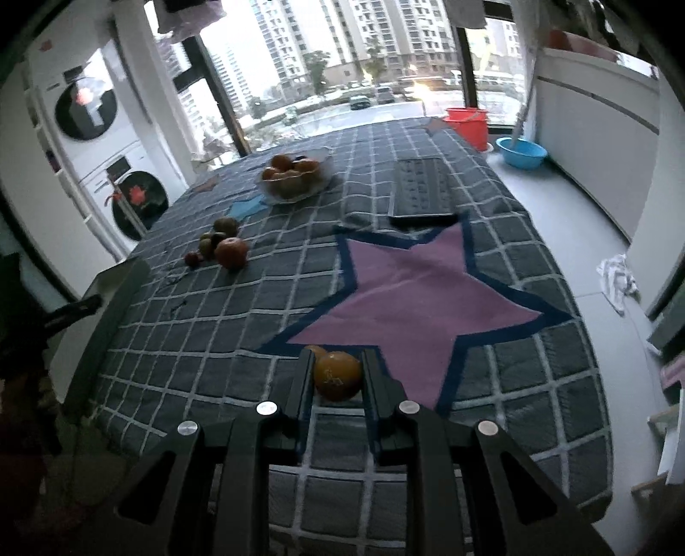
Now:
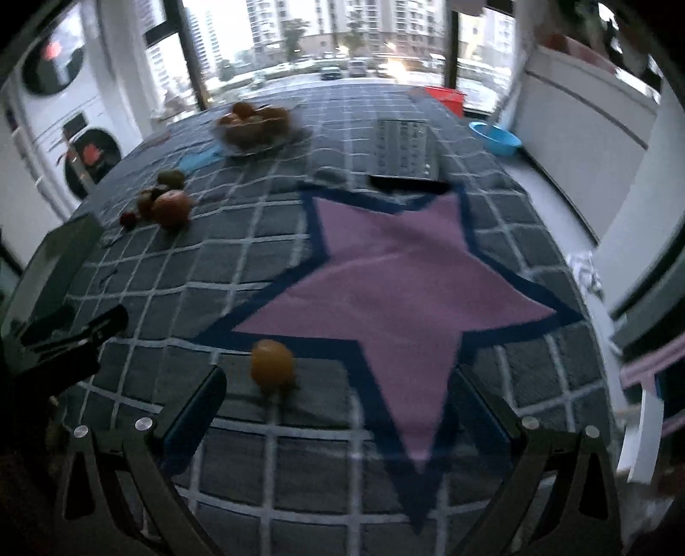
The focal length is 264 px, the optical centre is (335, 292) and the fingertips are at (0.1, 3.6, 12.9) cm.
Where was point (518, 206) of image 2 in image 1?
[516, 226]
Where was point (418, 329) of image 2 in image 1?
[424, 336]
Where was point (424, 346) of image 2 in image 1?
[427, 348]
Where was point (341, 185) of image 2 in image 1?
[367, 227]
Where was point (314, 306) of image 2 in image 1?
[347, 323]
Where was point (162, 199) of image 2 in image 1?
[223, 244]
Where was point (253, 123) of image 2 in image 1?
[292, 176]
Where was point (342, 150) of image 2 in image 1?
[368, 194]
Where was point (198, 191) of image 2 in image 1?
[251, 236]
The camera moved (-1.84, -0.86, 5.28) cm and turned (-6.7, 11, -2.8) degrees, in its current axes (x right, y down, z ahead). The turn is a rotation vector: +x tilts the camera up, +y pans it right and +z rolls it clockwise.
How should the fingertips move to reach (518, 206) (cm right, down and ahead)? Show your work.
In image 1: (516, 226)
Lens distortion: significant, but it mostly cancels in the depth
Corrected for the turn = (516, 226) rotated by (6.7, -11, 2.8) degrees = (457, 208)
Parallax in x = 457 − 518 = -61 px
Pixels from centre = 457 − 335 = 122 px
Depth = (focal length × move right − pixels from centre × move ahead) ÷ parallax = (264 × (-1.84) − 122 × 5.28) ÷ (-61) = (-485.76 − 644.16) ÷ (-61) = -1129.92 ÷ (-61) = 18.5 cm
Right of the camera ≈ 16.3 cm
Down from the camera ≈ -7.7 cm
Offset = (right, down, depth) − fingertips = (16.3, -7.7, 18.5) − (0.1, 3.6, 12.9) = (16.2, -11.3, 5.6) cm
Would the fingertips close on that exact spot? no
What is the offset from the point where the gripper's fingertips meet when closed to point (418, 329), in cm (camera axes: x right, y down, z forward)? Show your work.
In image 1: (424, 336)
Lens distortion: small
Corrected for the turn = (424, 336) rotated by (6.7, -11, 2.8) degrees = (368, 306)
Parallax in x = 368 − 418 = -50 px
Pixels from centre = 368 − 335 = 33 px
Depth = (focal length × move right − pixels from centre × move ahead) ÷ parallax = (264 × (-1.84) − 33 × 5.28) ÷ (-50) = (-485.76 − 174.24) ÷ (-50) = -660 ÷ (-50) = 13.2 cm
Right of the camera ≈ 4.4 cm
Down from the camera ≈ 2.0 cm
Offset = (right, down, depth) − fingertips = (4.4, 2.0, 13.2) − (0.1, 3.6, 12.9) = (4.3, -1.6, 0.3) cm
Would the fingertips close on that exact spot? maybe
